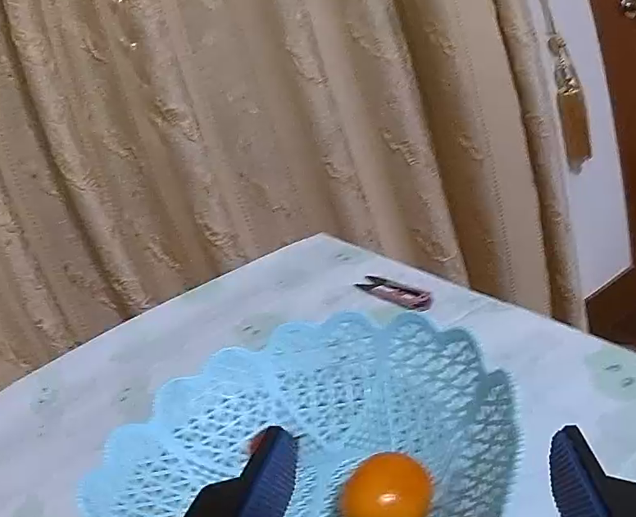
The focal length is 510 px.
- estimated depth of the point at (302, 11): 74.3 centimeters.
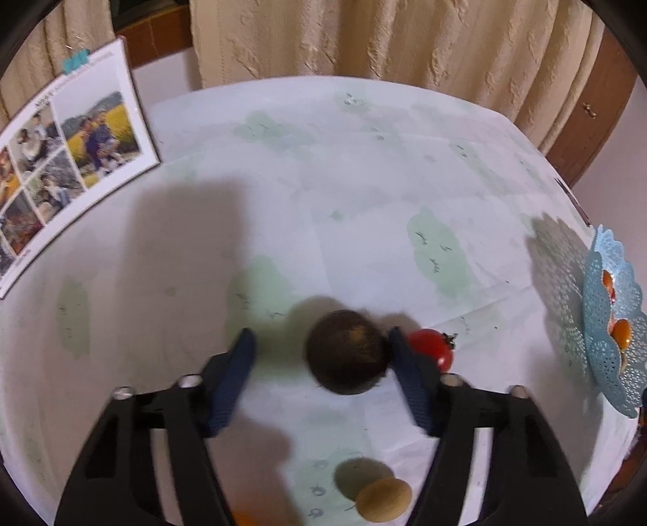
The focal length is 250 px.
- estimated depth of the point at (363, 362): 10.1 centimeters.
